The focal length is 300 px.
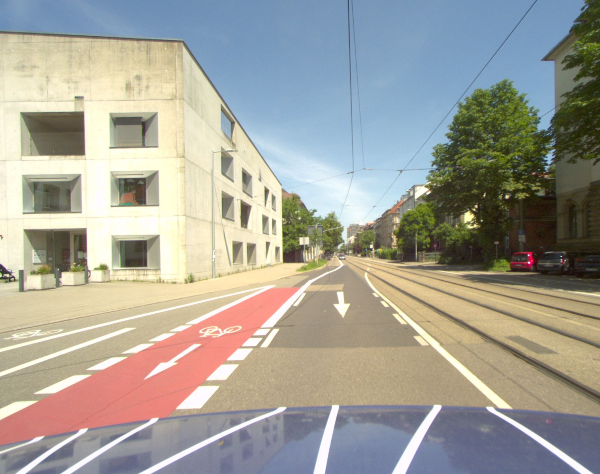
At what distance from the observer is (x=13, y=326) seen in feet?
28.3

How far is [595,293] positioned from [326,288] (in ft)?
36.7

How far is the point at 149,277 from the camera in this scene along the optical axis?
17923 millimetres

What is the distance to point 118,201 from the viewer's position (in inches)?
745

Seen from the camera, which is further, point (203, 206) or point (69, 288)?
point (203, 206)

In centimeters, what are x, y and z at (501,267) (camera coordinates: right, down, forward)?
(1653, 251, 2271)

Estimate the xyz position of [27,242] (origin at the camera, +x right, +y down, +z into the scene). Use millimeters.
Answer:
(-15245, 387, 19165)

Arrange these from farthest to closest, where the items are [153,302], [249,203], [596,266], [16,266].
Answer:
[249,203] > [16,266] > [596,266] > [153,302]

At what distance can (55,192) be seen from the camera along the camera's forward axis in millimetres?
21467

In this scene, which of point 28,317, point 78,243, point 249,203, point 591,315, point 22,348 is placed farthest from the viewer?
point 249,203

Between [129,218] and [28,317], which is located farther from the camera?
[129,218]

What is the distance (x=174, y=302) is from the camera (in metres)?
12.5

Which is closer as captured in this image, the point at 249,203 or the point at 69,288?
the point at 69,288

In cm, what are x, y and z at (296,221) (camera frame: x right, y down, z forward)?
(-23, -270, 5513)

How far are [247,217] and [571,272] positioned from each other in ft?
87.0

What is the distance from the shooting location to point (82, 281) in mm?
15980

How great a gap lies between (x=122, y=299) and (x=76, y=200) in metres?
9.12

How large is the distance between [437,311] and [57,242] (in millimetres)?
22993

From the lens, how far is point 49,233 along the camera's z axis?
67.4 feet

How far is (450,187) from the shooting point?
27.7 m

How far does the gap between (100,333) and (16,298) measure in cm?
823

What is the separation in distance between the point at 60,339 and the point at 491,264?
2725 centimetres

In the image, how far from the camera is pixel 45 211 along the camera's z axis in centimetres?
2047
